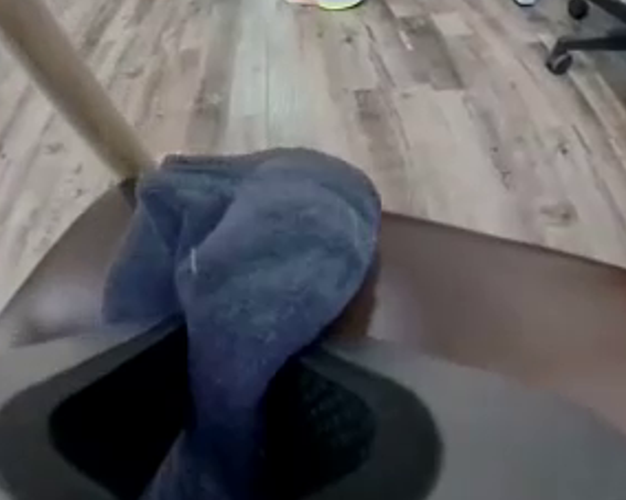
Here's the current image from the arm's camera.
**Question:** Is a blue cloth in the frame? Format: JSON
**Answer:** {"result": true}

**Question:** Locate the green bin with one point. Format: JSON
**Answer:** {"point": null}

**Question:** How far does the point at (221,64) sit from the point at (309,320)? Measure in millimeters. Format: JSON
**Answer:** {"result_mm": 930}

